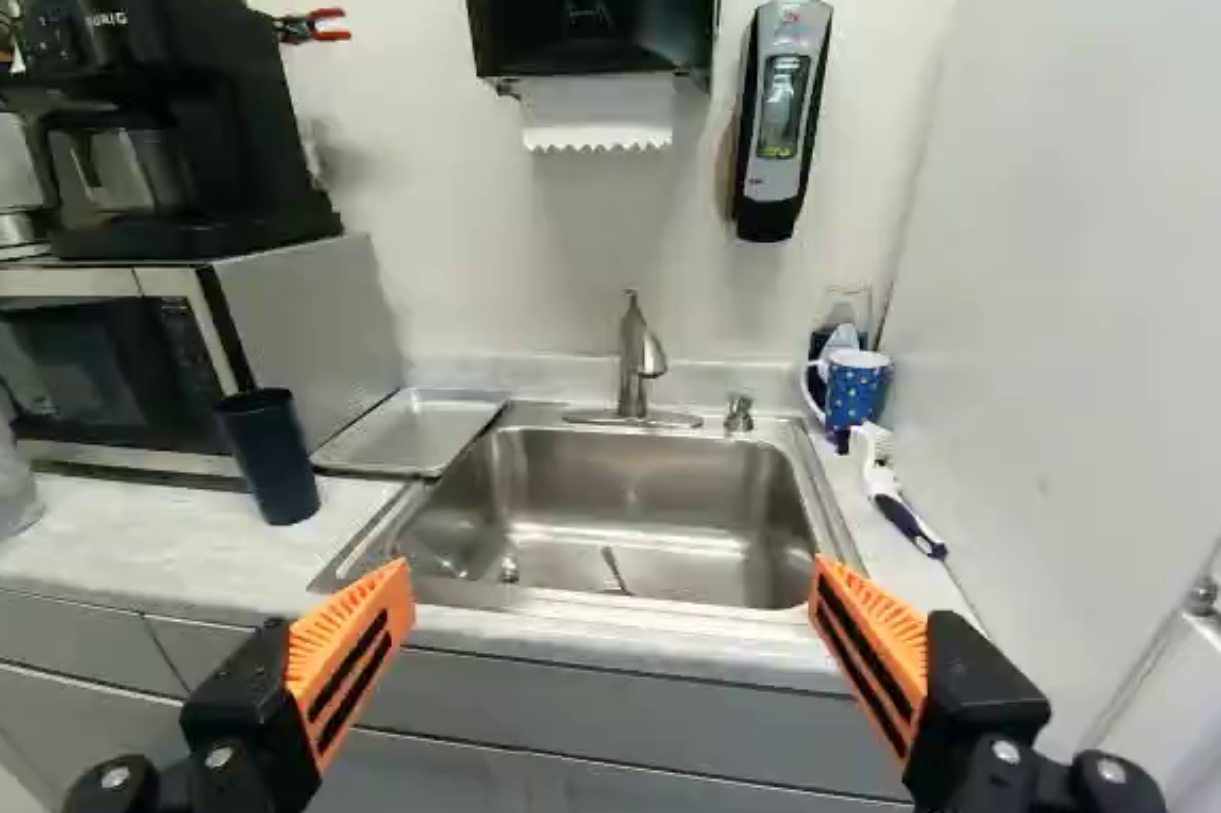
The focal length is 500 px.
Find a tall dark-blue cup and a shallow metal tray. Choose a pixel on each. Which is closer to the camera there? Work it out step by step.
Tall dark-blue cup: at (271, 458), depth ≈ 61.7 cm
Shallow metal tray: at (413, 437), depth ≈ 89.0 cm
Comparison: 61.7 < 89.0
Closer: tall dark-blue cup
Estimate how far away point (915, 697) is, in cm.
11.7
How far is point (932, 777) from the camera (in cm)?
11.3
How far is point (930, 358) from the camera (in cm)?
66.4
